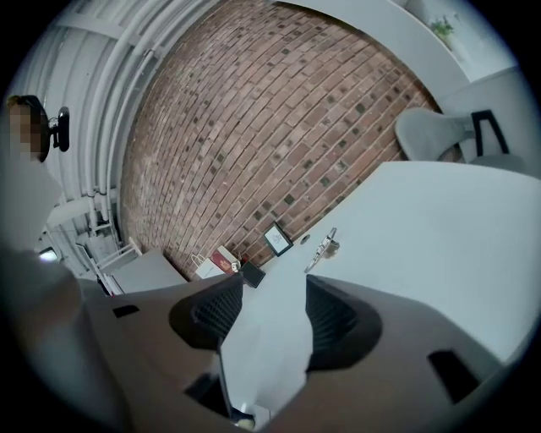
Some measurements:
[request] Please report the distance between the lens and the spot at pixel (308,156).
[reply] About 0.510 m
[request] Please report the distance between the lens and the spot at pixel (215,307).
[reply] About 0.062 m
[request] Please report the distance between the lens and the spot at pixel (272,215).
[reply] About 0.635 m
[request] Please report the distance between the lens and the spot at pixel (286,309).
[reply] About 0.291 m
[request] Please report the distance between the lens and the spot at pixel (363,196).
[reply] About 0.390 m
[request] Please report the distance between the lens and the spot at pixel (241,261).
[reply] About 0.578 m
